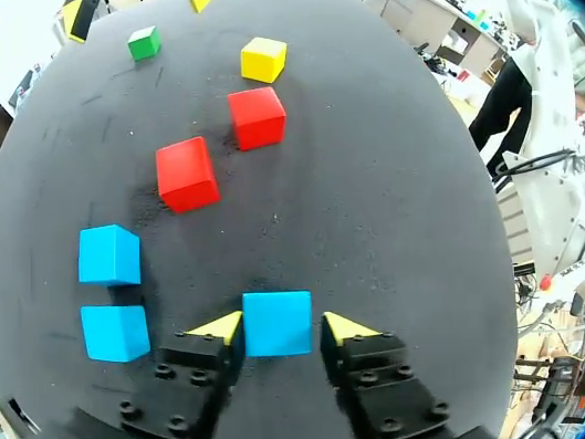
Does the point at 89,293 fall at a range of less than 30cm from the camera? Yes or no?
=> Yes
So how far away from us is the point at 320,129 in this picture (centimetres)? Leave out the unit.
=> 17.2
Looking at this photo, what's the depth of the point at 177,83 (centimetres)? Leave out the unit.
=> 17.3
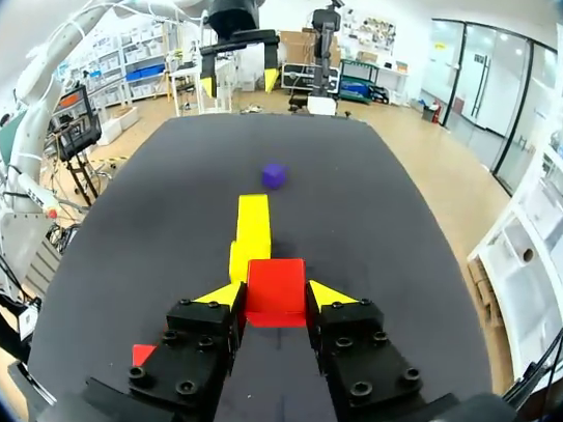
Does the point at 256,148 fall at a range of less than 100cm from the camera? Yes or no?
=> Yes
So how far away from us is the point at 332,106 in this picture (centimetres)? Leave out the unit.
=> 225.7
Looking at this photo, what's the depth of the point at 373,223 (centimetres)? Leave out the unit.
=> 33.3
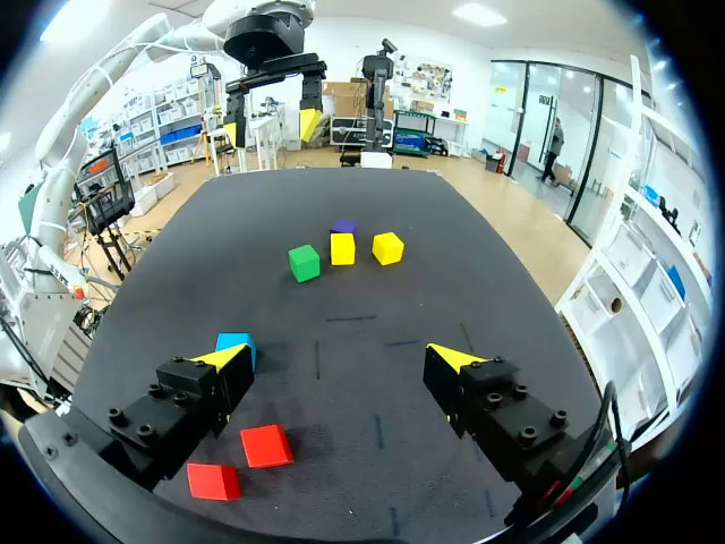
Does the point at 360,432 fall at a range of less than 32cm from the camera? Yes or no?
=> Yes
So how far away from us is the point at 390,107 in this picture (centimetres)? Leave out the unit.
=> 309.2
Looking at this photo, what's the depth of the point at 398,143 (centimetres)? Leave out the unit.
=> 348.7
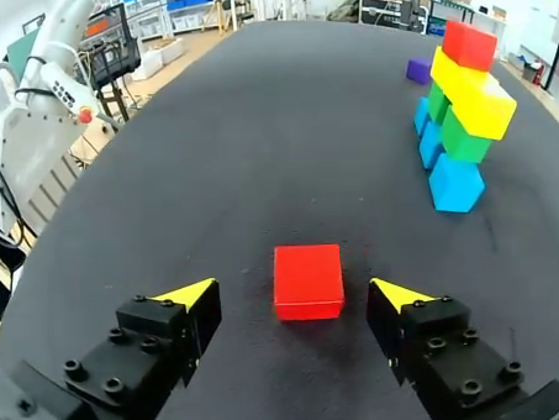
Does the point at 112,306 fall at a range of less than 11cm from the camera? Yes or no?
=> No
So how far away from us is the point at 373,267 in this picture (centimetres)? Leave out the unit.
=> 14.2
Looking at this photo, what's the depth of the point at 470,258 (centimetres)? Leave out the unit.
=> 13.5
